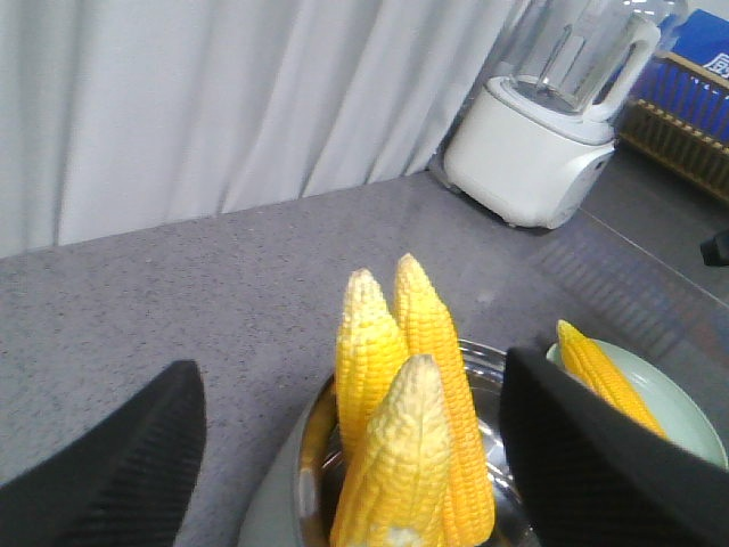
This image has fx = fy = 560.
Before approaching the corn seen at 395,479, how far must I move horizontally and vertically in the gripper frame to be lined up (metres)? 0.019 to the right, 0.105 down
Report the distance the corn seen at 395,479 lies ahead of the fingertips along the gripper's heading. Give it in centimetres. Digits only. 8.5
